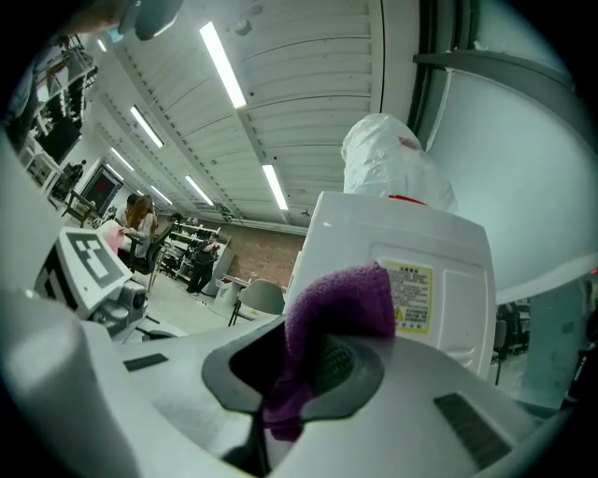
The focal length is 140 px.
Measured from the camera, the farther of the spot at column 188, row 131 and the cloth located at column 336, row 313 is the spot at column 188, row 131.
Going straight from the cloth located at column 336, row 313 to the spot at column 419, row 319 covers 0.4 feet.
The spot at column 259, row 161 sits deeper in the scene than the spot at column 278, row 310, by 3.7 feet.
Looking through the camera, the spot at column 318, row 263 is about 0.5 feet away.
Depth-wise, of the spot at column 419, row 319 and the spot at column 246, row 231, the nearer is the spot at column 419, row 319.
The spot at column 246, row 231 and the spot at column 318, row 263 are 15.0 feet apart.
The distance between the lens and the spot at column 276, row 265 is 12.1 feet.
